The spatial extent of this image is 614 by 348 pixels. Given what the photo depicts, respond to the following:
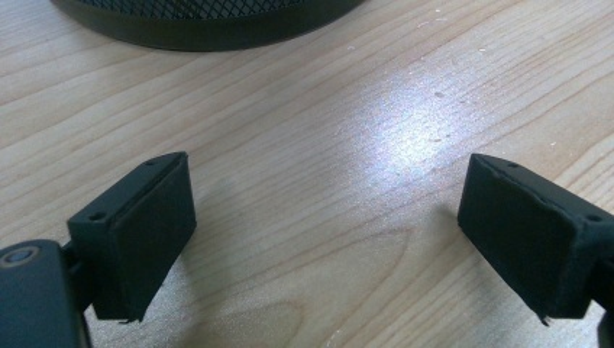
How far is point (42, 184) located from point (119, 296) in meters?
0.08

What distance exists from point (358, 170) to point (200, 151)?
0.06 m

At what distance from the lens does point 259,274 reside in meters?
0.10

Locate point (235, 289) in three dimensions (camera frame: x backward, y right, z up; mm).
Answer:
(-104, -24, -38)

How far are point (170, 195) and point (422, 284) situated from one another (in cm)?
8.4

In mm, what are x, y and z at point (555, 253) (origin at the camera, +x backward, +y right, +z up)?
(-62, 49, -16)

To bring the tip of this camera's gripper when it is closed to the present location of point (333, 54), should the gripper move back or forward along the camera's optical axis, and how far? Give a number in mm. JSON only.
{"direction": "forward", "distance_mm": 33}

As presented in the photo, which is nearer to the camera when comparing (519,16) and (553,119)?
(553,119)

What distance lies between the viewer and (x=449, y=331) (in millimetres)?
99

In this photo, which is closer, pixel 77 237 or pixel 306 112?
pixel 77 237

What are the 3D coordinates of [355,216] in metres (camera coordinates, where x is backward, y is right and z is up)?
(-0.114, 0.017, -0.015)

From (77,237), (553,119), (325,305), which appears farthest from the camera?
(553,119)

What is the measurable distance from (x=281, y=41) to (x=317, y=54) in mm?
19

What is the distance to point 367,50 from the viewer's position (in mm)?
146

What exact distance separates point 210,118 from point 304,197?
0.05 m

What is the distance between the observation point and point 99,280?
0.216 ft

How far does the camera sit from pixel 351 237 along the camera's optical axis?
11.1 cm

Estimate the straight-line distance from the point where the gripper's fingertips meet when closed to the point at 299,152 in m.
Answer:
0.02

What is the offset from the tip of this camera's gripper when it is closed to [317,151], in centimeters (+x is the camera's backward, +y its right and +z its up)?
(-1.3, -0.6, 1.1)

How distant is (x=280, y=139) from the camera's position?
12.6cm

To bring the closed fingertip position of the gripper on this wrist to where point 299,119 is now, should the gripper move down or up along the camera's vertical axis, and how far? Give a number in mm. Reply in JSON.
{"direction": "up", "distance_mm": 25}

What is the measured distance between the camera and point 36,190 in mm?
117

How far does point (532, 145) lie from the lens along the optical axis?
0.13 m

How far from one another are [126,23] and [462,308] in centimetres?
17.4

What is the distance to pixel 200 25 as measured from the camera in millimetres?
135

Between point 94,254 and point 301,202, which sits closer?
point 94,254

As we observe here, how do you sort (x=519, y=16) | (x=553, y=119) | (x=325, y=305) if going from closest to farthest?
(x=325, y=305)
(x=553, y=119)
(x=519, y=16)
